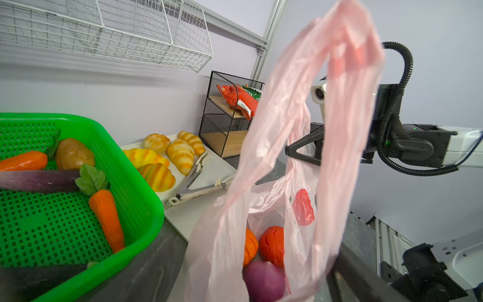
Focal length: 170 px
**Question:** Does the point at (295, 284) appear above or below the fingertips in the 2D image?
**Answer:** below

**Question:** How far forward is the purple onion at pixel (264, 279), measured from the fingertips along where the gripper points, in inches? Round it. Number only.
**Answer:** 4

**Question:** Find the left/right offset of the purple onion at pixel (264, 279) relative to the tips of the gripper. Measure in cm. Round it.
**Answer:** 4 right

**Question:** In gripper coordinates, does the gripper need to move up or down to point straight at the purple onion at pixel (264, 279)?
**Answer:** down

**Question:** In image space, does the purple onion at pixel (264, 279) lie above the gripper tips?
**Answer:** no

